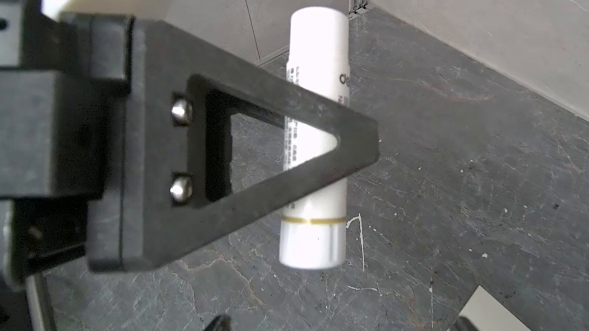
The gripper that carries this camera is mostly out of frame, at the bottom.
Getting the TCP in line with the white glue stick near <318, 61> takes 0.007 m to the left and 0.059 m up.
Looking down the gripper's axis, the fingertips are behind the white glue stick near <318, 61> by 0.059 m.
